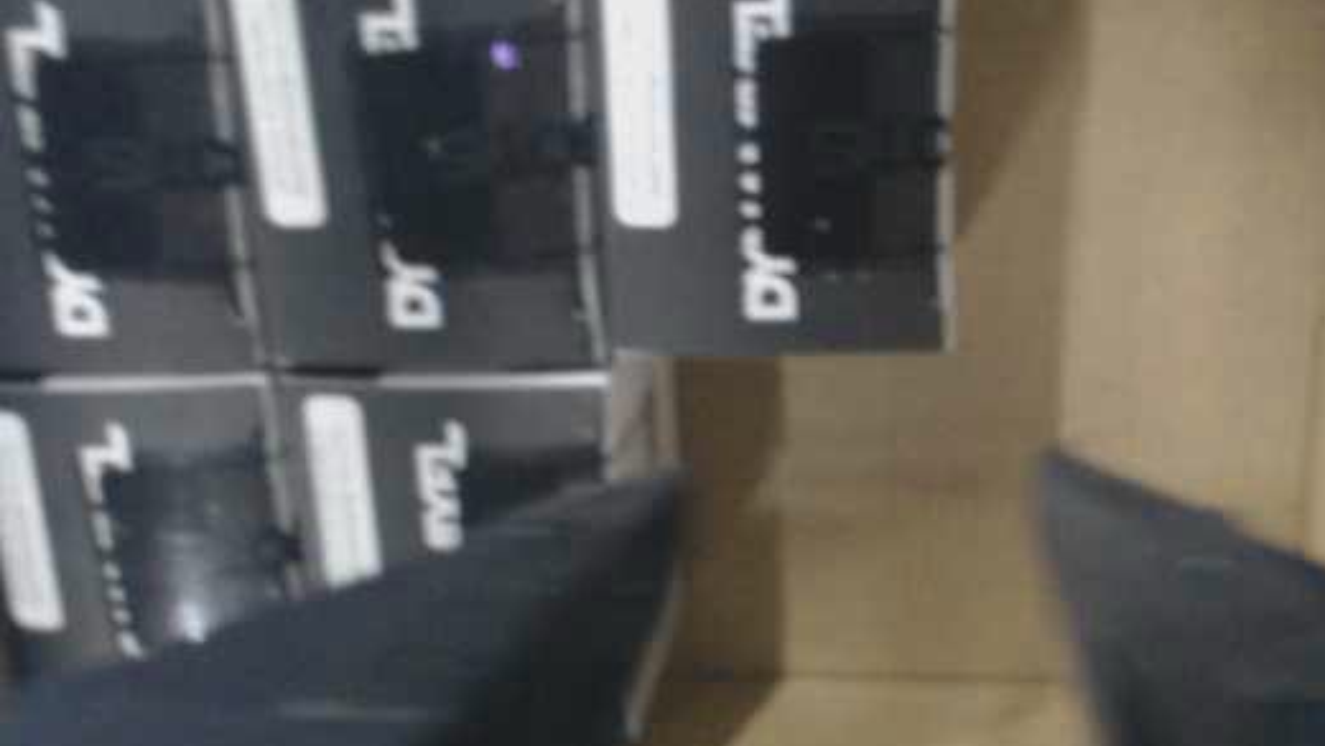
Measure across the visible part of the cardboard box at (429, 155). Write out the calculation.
Actual size: about 4.7 cm
Endpoints: (250, 164), (588, 148)
Size in pixels = sqrt((588 - 250)^2 + (164 - 148)^2) = 338 px
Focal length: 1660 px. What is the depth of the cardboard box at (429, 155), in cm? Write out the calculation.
Distance = focal length * actual size / size in pixels = 1660 * 4.7 / 338 = 23.1 cm
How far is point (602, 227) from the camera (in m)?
0.22
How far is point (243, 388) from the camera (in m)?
0.24
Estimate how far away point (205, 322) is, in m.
0.23
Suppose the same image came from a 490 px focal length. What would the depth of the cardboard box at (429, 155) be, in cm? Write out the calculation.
Distance = focal length * actual size / size in pixels = 490 * 4.7 / 338 = 6.8 cm
